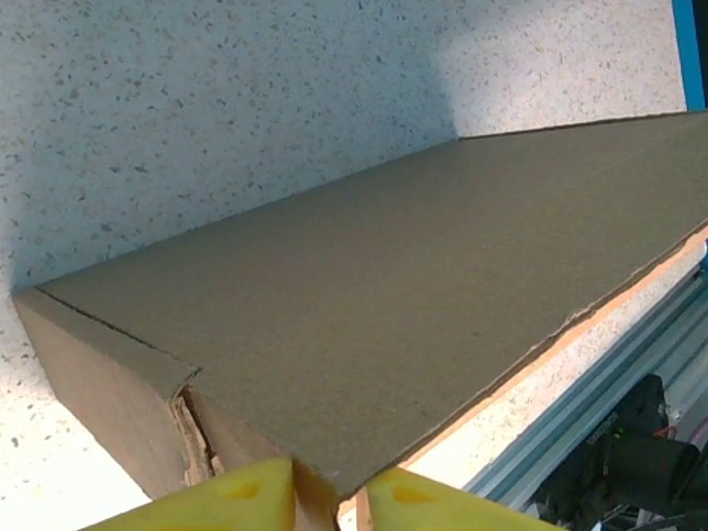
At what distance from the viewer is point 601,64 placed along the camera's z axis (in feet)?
1.659

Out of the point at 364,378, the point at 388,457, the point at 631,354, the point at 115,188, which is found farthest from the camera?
the point at 631,354

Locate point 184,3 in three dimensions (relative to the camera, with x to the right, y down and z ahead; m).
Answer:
(-0.080, -0.123, 0.274)

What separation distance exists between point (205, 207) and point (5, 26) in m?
0.111

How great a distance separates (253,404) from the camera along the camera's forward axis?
0.348 ft

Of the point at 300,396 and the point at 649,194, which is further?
the point at 649,194

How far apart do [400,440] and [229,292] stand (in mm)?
91

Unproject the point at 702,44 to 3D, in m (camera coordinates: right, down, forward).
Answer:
(0.361, -0.229, 0.634)

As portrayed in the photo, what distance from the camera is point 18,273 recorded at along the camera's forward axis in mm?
232

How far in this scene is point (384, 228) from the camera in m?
0.201

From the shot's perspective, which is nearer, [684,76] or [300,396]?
[300,396]

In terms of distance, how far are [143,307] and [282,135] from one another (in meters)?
0.163

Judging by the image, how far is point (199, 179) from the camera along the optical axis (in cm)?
28.2

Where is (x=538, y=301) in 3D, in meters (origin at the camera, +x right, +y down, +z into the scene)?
(0.039, 0.008, 0.127)

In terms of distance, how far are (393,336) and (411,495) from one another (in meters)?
0.048

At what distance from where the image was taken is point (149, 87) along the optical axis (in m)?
0.265

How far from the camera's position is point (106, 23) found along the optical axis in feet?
0.828

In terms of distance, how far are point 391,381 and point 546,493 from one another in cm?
42.4

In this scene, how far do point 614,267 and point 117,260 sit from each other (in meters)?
0.196

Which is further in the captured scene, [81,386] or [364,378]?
[81,386]

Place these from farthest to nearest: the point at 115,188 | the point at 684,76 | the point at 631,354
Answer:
the point at 684,76 > the point at 631,354 > the point at 115,188

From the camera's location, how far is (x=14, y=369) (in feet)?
0.763

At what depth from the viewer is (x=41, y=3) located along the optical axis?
23.5 cm
